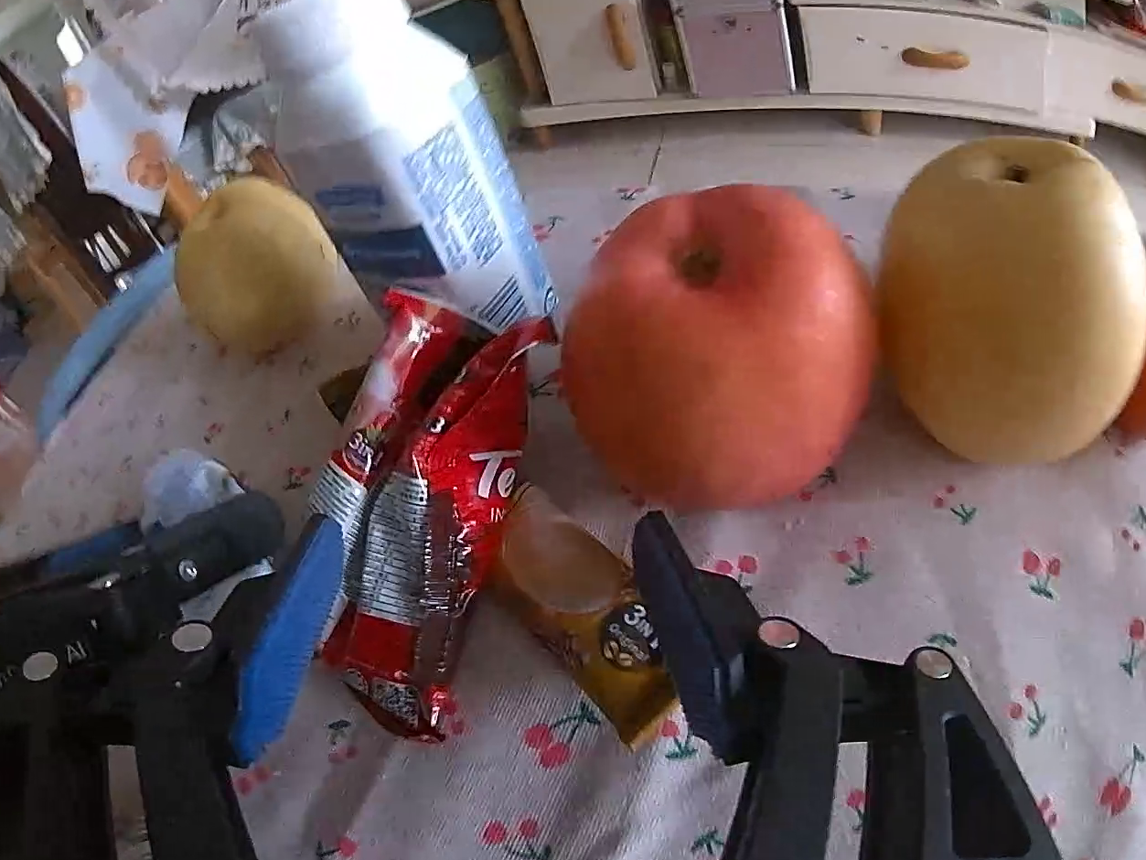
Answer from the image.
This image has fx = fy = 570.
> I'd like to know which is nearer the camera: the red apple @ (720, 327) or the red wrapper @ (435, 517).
the red apple
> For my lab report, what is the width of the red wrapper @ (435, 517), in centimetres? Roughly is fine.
3cm
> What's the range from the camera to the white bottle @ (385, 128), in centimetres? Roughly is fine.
13cm
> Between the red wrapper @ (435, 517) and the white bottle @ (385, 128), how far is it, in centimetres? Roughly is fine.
9cm
